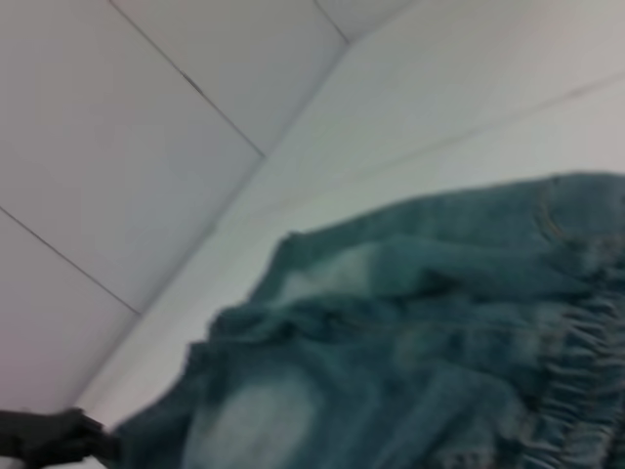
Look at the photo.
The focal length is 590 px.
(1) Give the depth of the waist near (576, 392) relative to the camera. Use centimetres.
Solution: 29.7 cm
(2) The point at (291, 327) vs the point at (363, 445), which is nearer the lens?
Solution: the point at (363, 445)
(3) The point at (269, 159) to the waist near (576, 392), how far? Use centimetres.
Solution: 90.4 cm
